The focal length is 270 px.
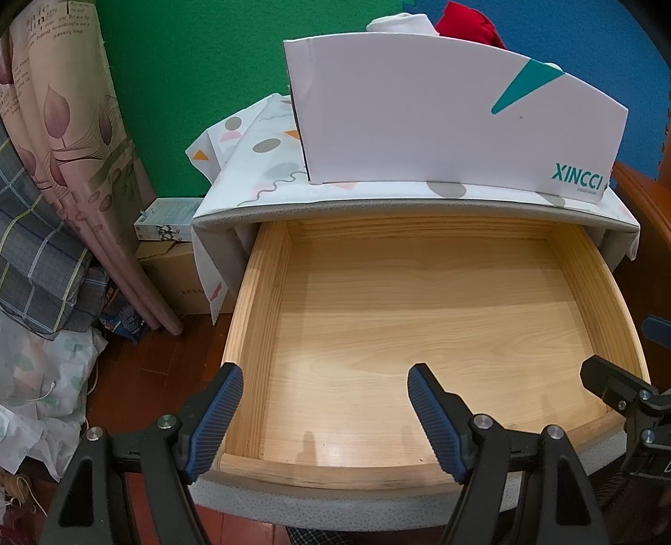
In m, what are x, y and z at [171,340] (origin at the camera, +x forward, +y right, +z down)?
(0.639, -0.452, 0.181)

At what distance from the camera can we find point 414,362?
245 millimetres

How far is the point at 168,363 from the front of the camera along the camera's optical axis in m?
0.593

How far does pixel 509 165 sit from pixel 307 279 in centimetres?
24.5

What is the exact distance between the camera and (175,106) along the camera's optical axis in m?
0.443

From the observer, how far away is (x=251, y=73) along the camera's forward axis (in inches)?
16.53

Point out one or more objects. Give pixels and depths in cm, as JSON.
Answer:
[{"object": "drawer", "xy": [426, 334], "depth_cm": 26.2}]

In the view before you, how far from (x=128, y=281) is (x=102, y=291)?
0.469ft

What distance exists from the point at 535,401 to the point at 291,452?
24.3cm

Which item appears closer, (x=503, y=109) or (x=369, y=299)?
(x=503, y=109)

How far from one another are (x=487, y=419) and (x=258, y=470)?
13.7cm

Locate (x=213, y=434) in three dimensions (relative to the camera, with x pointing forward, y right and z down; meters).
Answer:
(0.071, -0.039, 0.052)

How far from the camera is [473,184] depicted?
19.0 cm

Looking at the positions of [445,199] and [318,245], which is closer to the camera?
[445,199]

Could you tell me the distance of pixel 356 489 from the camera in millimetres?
121

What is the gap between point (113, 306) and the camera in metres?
0.549

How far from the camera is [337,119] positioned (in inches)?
6.48

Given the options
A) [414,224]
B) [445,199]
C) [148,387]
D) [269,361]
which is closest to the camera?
[445,199]
